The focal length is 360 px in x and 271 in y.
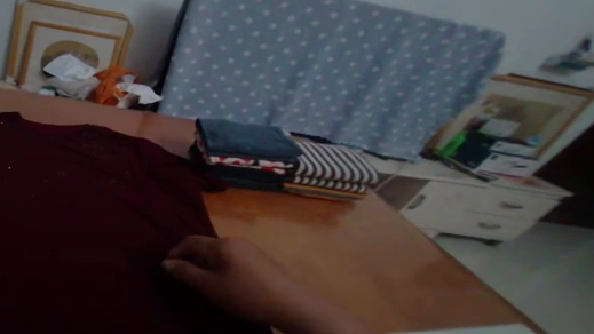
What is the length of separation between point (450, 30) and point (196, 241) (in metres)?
1.77

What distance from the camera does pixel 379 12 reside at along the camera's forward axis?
1.51 m

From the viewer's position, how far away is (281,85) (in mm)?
1584

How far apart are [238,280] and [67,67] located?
4.527 feet

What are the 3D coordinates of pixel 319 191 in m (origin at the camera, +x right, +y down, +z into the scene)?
(0.034, 0.057, 0.735)

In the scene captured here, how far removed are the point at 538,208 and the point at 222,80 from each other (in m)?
2.04

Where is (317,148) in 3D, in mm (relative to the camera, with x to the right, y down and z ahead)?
(35, -46, 746)

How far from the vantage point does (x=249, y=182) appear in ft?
2.21

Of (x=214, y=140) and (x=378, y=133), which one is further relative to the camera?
(x=378, y=133)

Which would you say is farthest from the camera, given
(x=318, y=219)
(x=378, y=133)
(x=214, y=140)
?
(x=378, y=133)

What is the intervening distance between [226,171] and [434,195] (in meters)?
1.65

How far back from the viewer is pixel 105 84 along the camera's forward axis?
123.3cm

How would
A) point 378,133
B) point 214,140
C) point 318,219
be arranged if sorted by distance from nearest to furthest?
point 214,140
point 318,219
point 378,133

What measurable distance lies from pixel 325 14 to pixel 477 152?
1.58m

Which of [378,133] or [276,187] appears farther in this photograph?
[378,133]

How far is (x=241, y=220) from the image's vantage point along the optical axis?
0.59 metres

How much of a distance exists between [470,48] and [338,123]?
1.922 ft

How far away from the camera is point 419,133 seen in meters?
2.09

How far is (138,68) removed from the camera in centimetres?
138.5

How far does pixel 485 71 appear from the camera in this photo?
6.275 ft

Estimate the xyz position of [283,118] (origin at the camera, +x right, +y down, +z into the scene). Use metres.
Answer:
(-0.049, -0.280, 1.712)

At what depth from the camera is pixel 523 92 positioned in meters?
2.47
